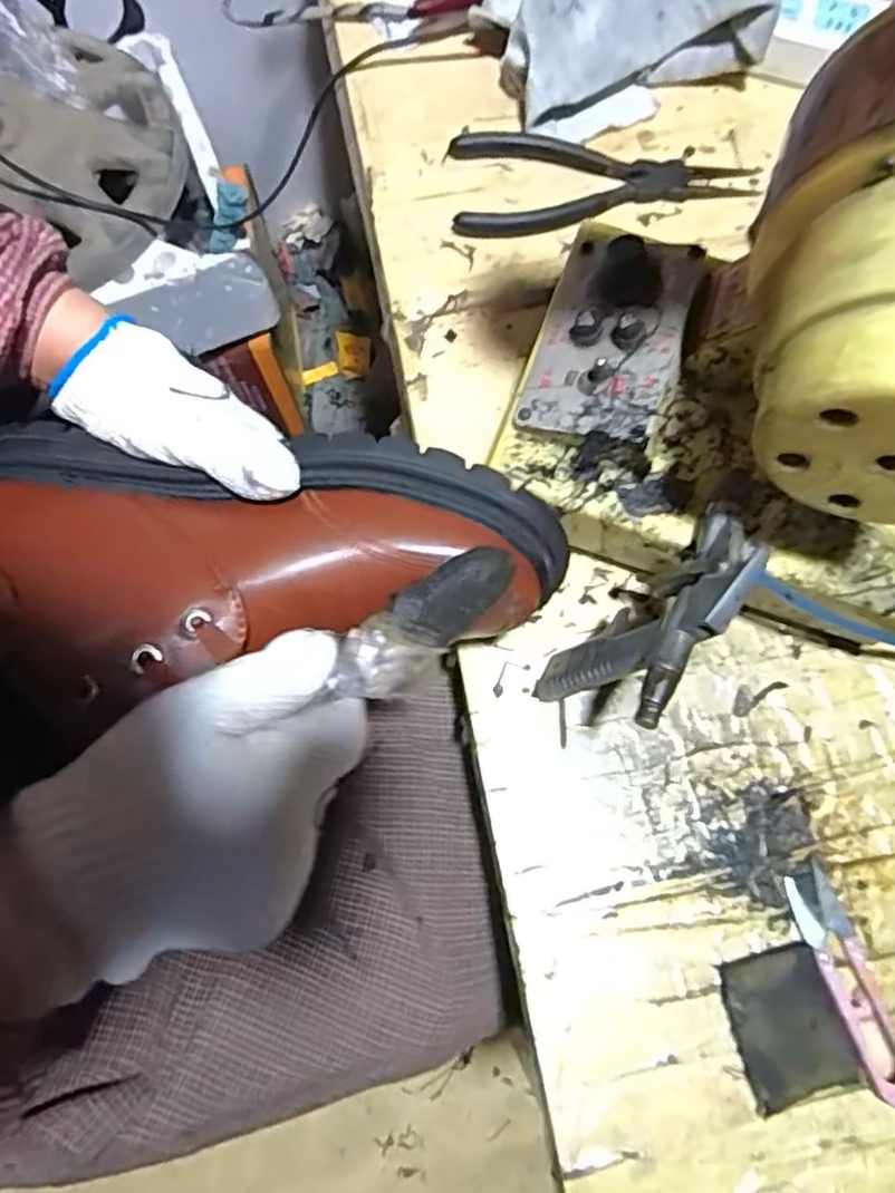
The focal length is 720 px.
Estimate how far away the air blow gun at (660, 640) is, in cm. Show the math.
Opposite edges: (546, 702), (733, 516)
Actual size parallel to the image plane ~ 12.2 cm
Size in pixels = sqrt((733 - 546)**2 + (702 - 516)**2) = 264 px
Depth = focal length * actual size / size in pixels = 720 * 12.2 / 264 = 33.3 cm
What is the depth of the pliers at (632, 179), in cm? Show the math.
Opposite edges: (446, 155), (754, 175)
Actual size parallel to the image plane ~ 19.9 cm
Size in pixels = sqrt((754 - 446)**2 + (175 - 155)**2) = 309 px
Depth = focal length * actual size / size in pixels = 720 * 19.9 / 309 = 46.4 cm
